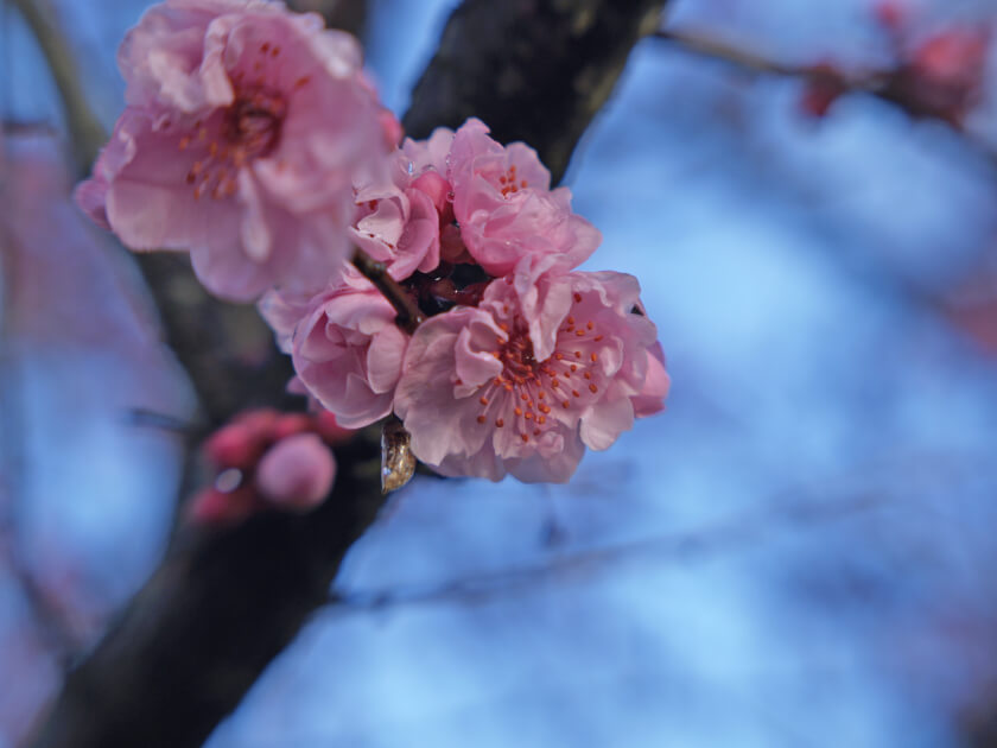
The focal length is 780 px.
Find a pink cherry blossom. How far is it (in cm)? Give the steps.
Position in the image: (531, 376)
Endpoints: (405, 424), (654, 329)
Size in pixels = sqrt((654 - 405)^2 + (424 - 329)^2) = 267 px
Actual size ≈ 2.7 cm
Depth = focal length * actual size / size in pixels = 780 * 2.7 / 267 = 7.9 cm
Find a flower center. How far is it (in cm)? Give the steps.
Position in the image: (541, 378)
Endpoints: (480, 423), (601, 334)
Size in pixels = sqrt((601 - 480)^2 + (423 - 334)^2) = 150 px
Actual size ≈ 1.6 cm
Depth = focal length * actual size / size in pixels = 780 * 1.6 / 150 = 8.3 cm
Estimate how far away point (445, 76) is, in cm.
12.2
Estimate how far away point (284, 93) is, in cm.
6.4
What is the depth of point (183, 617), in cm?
12.0
